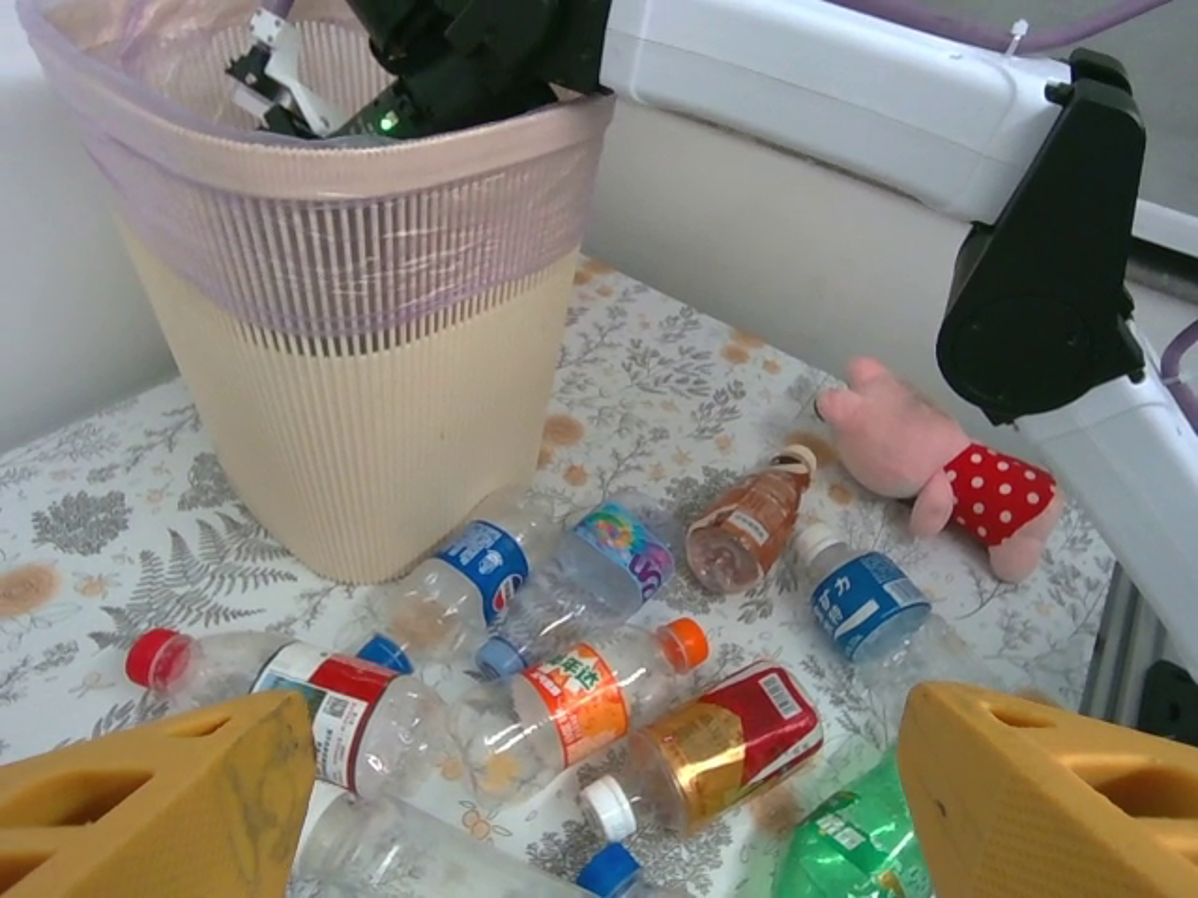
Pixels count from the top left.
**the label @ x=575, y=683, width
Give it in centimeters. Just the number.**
4.1

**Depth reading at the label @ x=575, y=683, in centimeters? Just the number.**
39.3

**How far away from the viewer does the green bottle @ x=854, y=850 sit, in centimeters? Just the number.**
35.3

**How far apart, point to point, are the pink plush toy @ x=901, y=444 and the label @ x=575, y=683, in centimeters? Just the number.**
33.1

